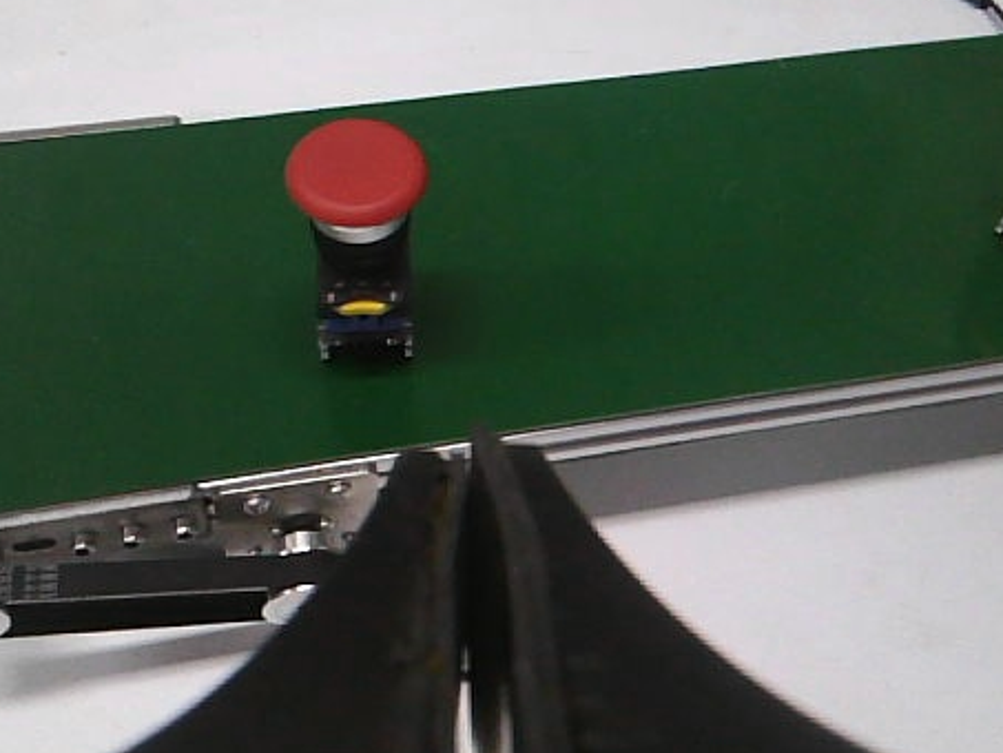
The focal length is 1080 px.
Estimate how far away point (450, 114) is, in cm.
41.4
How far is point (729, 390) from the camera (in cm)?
34.4
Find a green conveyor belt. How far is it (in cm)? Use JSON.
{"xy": [645, 242], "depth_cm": 37.9}
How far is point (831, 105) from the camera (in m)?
0.42
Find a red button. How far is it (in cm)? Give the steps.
Pixel: (355, 173)
Opposite edges: (286, 172), (426, 172)
Size in the image = 426 − 286 = 140 px
True size ≈ 3.7 cm
Depth = focal length × true size / size in the image = 1080 × 3.7 / 140 = 28.5 cm
